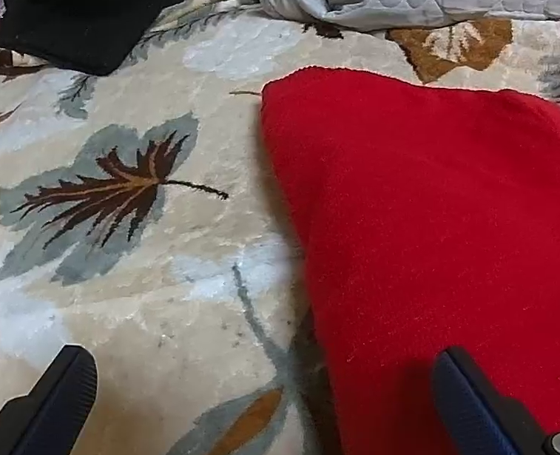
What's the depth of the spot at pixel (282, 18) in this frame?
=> 15.7 inches
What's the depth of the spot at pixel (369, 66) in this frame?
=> 13.4 inches
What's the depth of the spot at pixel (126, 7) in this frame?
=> 15.6 inches
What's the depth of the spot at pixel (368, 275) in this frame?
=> 6.4 inches
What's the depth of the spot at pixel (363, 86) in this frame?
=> 10.4 inches
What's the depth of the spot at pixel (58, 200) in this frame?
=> 10.5 inches
